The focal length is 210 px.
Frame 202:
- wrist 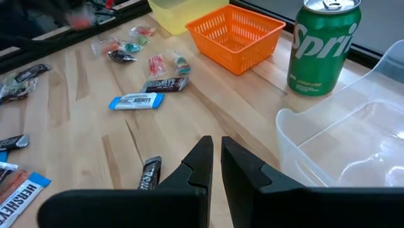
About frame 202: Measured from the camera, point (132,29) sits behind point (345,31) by 13.4 inches.
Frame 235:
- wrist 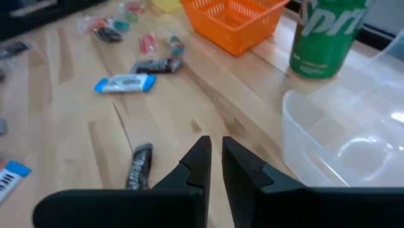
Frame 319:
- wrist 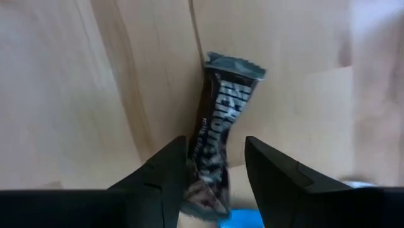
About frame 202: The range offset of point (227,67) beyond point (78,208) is 13.0 inches.
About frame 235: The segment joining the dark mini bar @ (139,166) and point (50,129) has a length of 7.0 inches.
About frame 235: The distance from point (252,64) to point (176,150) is 6.8 inches.
